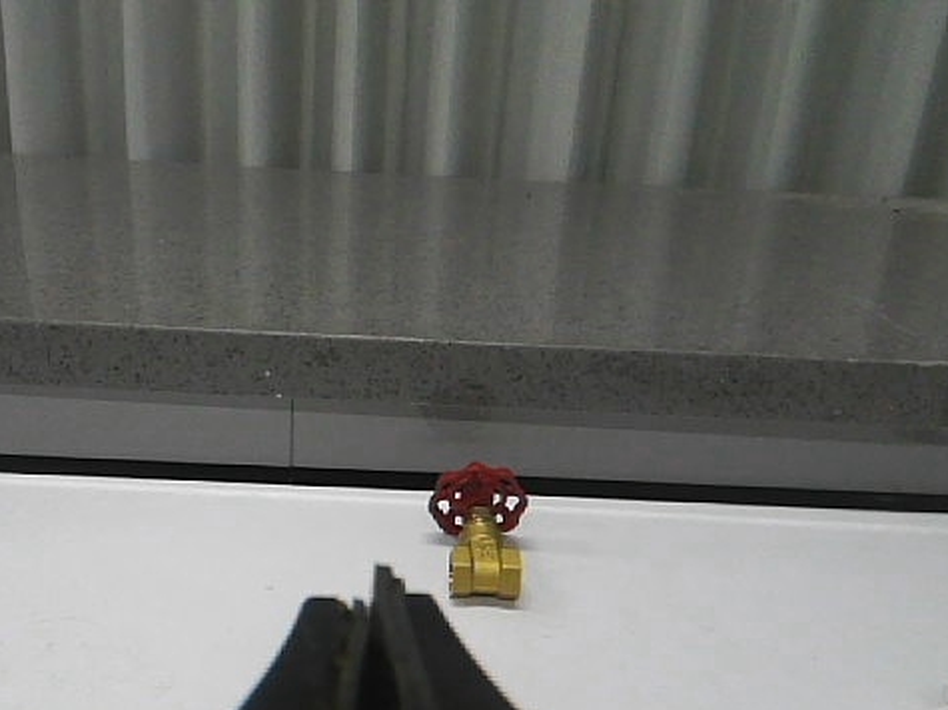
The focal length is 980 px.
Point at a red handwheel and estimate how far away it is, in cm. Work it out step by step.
Location: (475, 487)
Endpoints: (429, 499), (525, 496)
Size in the image = sqrt((525 - 429)**2 + (499 - 496)**2) = 96 px
Physical size ~ 5.2 cm
Distance from the camera = focal length * physical size / size in the image = 980 * 5.2 / 96 = 53.1 cm
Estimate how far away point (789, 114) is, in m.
1.00
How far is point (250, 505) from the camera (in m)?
0.58
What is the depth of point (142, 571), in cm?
50.4
